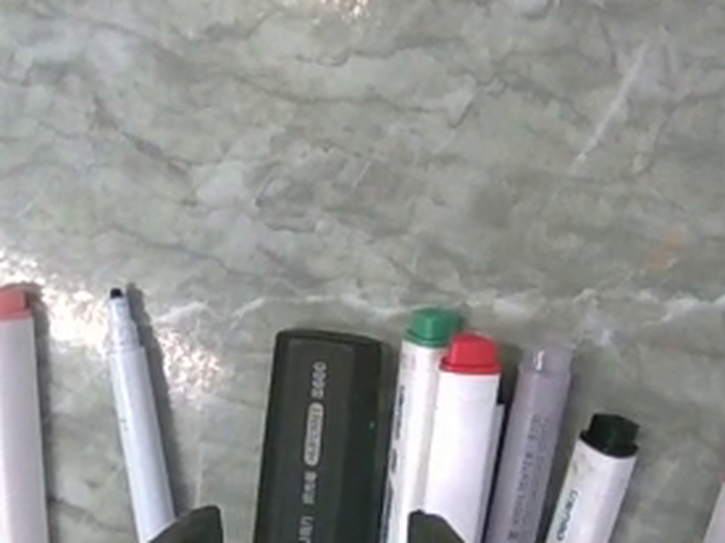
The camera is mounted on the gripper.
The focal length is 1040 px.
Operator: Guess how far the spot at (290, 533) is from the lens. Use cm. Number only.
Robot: 23.0
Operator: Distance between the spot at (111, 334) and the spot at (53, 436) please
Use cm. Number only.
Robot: 3.4
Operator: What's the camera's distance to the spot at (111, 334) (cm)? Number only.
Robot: 24.1
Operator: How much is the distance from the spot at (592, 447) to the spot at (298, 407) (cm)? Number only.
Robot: 6.5
